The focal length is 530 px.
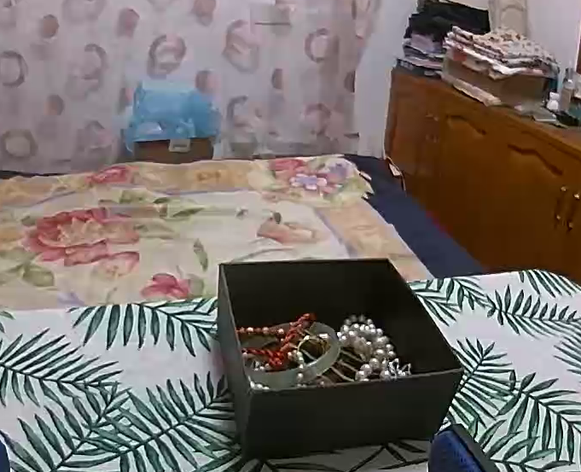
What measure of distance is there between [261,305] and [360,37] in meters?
2.039

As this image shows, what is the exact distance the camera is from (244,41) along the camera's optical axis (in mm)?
2056

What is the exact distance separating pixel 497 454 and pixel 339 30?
2077mm

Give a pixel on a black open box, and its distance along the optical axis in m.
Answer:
(341,402), 0.272 m

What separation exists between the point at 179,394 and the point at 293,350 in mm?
79

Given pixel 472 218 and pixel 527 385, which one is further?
pixel 472 218

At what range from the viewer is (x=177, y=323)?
38.8cm

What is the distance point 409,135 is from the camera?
2.245 metres

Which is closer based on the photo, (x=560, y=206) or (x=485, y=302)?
(x=485, y=302)

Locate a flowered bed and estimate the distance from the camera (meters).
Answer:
(119,236), 1.110 meters

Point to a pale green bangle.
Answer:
(307,372)

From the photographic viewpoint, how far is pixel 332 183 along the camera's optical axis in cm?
148.9

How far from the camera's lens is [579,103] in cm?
167.2

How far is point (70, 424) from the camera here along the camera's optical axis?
0.934 feet

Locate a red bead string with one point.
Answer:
[285, 333]

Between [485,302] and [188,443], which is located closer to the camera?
[188,443]

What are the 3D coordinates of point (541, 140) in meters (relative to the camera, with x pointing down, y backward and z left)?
(-0.310, -1.504, -0.793)

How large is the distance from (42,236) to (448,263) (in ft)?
3.003

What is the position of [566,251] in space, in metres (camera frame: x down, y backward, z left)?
(0.028, -1.423, -0.834)

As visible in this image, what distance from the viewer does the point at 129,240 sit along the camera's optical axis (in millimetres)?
1096

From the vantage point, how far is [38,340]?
35.0 cm
